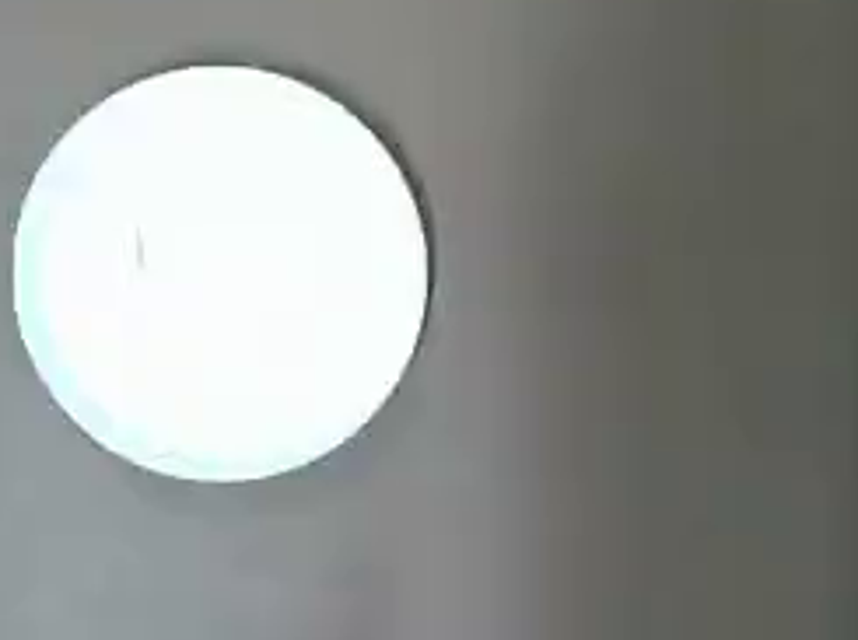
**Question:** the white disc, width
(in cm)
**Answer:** 18 cm

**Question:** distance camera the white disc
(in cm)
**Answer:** 62 cm

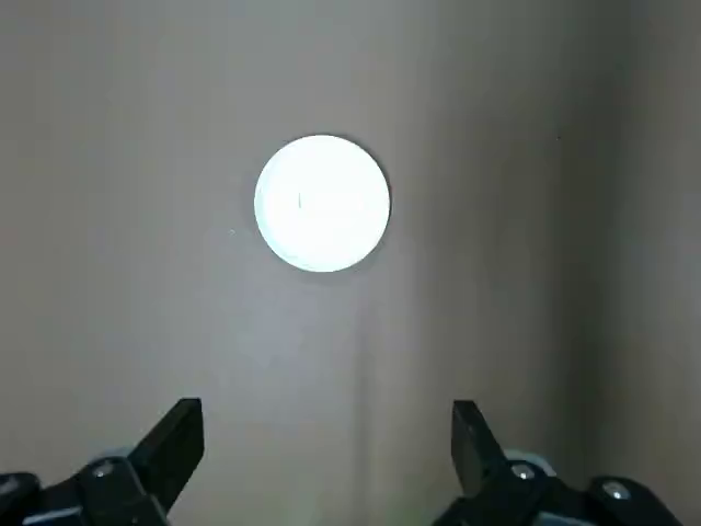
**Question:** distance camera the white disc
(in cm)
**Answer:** 59 cm

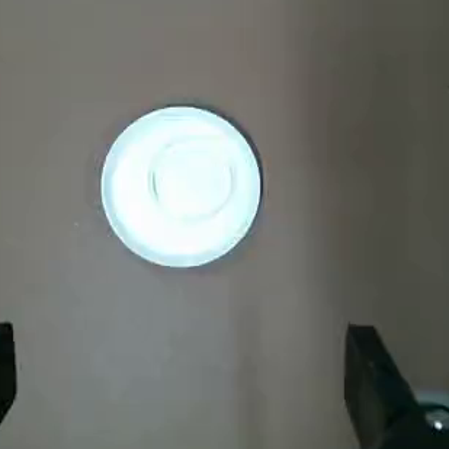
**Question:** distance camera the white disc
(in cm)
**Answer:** 66 cm

